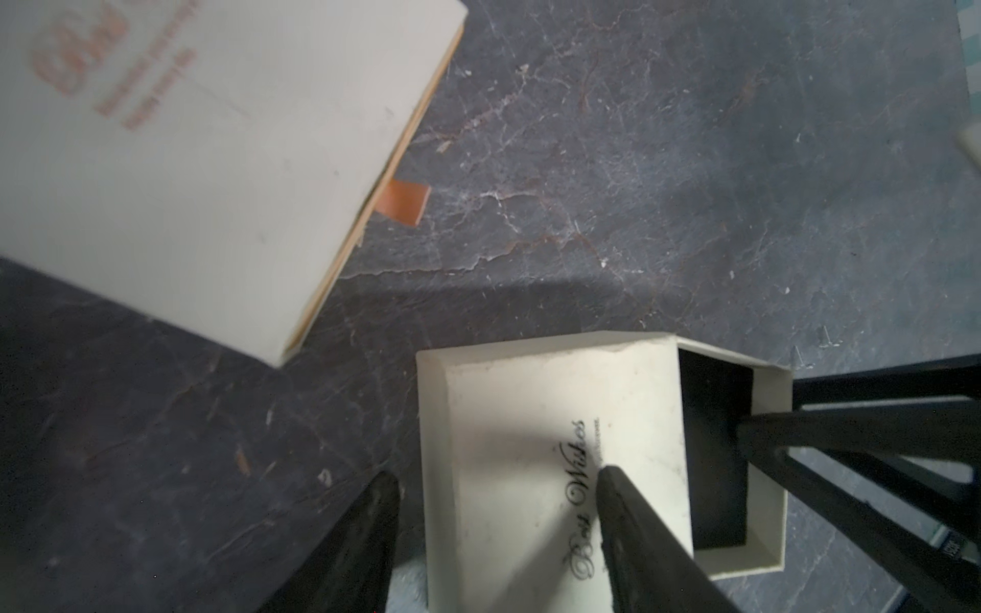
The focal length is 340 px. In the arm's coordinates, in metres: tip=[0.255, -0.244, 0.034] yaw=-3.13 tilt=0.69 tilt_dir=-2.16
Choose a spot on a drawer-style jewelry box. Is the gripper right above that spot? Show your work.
Drawer-style jewelry box: at (530, 451)
Going straight down, the gripper lands at: (494, 491)
Error right in the picture ≈ 0.005 m
Error up in the picture ≈ 0.013 m
Picture right, in the arm's axes = (cos(yaw), sin(yaw)) = (cos(-3.13), sin(-3.13)) = (-1.000, -0.012)
Picture up, in the arm's axes = (-sin(yaw), cos(yaw)) = (0.012, -1.000)
Move = error right × picture right + error up × picture up = 0.005 × (-1.000, -0.012) + 0.013 × (0.012, -1.000) = (-0.005, -0.013) m
Target = tip + move = (0.255, -0.244) + (-0.005, -0.013) = (0.250, -0.257) m
Distance to move = √((-0.005)² + (-0.013)²) = 0.014 m
Lined up (within 0.02 m)? 0.014 < 0.02, so yes
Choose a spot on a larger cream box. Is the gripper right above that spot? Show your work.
Larger cream box: at (185, 159)
Going straight down, the gripper lands at: (494, 491)
Error right in the picture ≈ -0.067 m
Error up in the picture ≈ 0.071 m
Picture right, in the arm's axes = (cos(yaw), sin(yaw)) = (cos(-3.13), sin(-3.13)) = (-1.000, -0.012)
Picture up, in the arm's axes = (-sin(yaw), cos(yaw)) = (0.012, -1.000)
Move = error right × picture right + error up × picture up = -0.067 × (-1.000, -0.012) + 0.071 × (0.012, -1.000) = (0.068, -0.070) m
Target = tip + move = (0.255, -0.244) + (0.068, -0.070) = (0.323, -0.314) m
Distance to move = √(0.068² + (-0.070)²) = 0.098 m
Lined up (within 0.02 m)? 0.098 ≥ 0.02, so no
